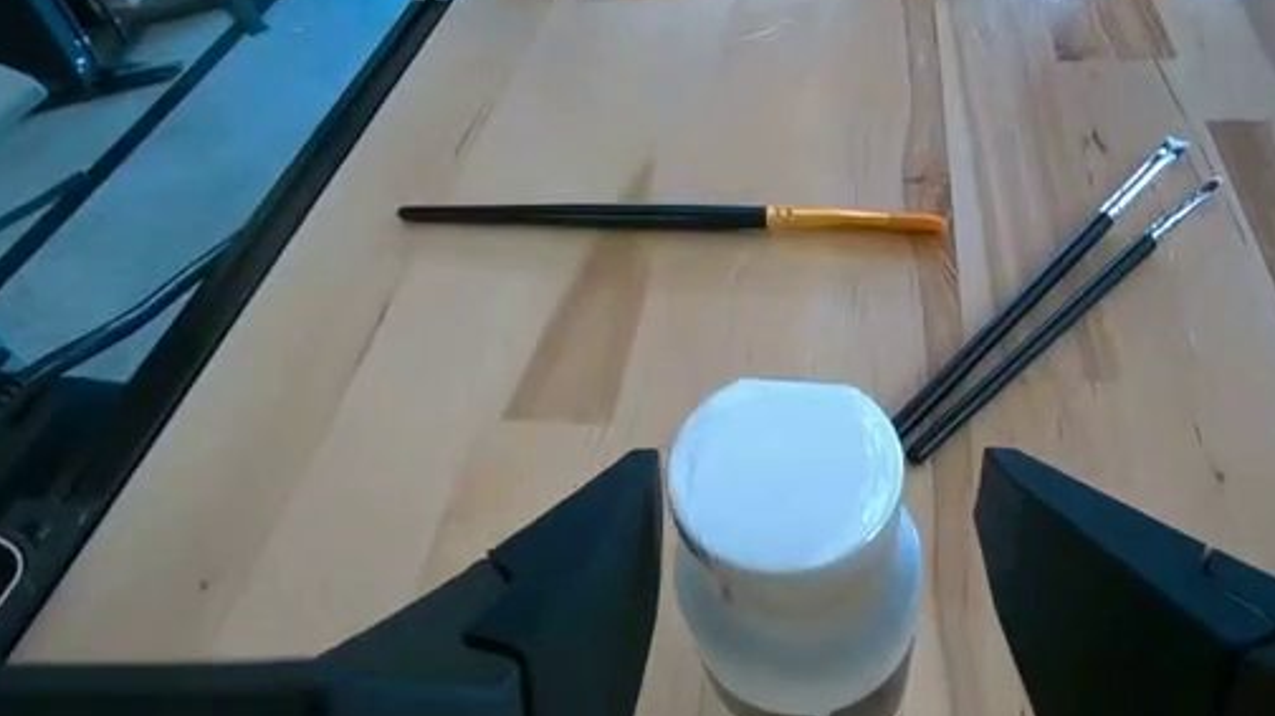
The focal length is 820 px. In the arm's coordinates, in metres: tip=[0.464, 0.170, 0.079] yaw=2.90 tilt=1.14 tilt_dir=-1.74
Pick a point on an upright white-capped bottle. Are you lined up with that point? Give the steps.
Upright white-capped bottle: pixel (785, 552)
Where the gripper would land if it went straight down: (834, 474)
Error right in the image ≈ -0.005 m
Error up in the image ≈ -0.019 m
Image right, in the arm's axes = (cos(yaw), sin(yaw)) = (cos(2.90), sin(2.90)) = (-0.971, 0.239)
Image up, in the arm's axes = (-sin(yaw), cos(yaw)) = (-0.239, -0.971)
Move = error right × image right + error up × image up = -0.005 × (-0.971, 0.239) + (-0.019) × (-0.239, -0.971) = (0.009, 0.017) m
New position = tip + move = (0.464, 0.170) + (0.009, 0.017) = (0.473, 0.187) m
Length of the move = √(0.009² + 0.017²) = 0.019 m
Lined up (within 0.02 m)? 0.019 < 0.02, so yes
